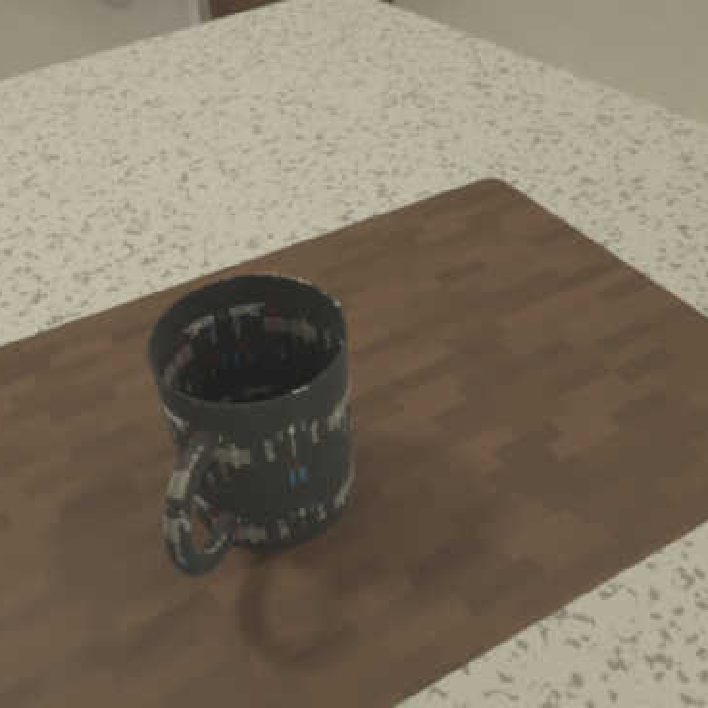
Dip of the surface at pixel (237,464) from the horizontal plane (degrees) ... 90°
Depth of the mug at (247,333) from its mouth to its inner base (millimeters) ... 93 millimeters
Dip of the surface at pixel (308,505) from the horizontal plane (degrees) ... 89°
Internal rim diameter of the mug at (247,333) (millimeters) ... 80 millimeters
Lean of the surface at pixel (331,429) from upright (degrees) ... 0°
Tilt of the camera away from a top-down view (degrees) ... 47°
